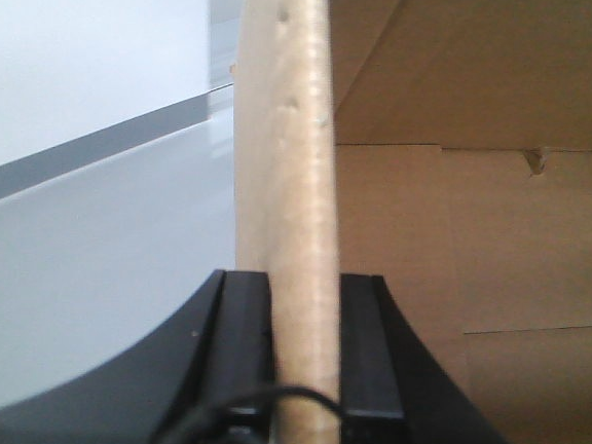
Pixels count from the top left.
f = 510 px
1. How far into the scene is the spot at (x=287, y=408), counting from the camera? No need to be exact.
Close to 81 mm.
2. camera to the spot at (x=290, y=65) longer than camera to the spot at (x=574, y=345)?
No.
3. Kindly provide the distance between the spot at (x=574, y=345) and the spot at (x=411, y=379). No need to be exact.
Best guess: 339 mm.
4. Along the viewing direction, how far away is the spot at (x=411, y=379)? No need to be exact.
The spot at (x=411, y=379) sits about 82 mm away.
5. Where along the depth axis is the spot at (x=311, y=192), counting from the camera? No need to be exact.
Estimated at 90 mm.
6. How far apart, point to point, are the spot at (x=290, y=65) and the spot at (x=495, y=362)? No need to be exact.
About 314 mm, straight-line.
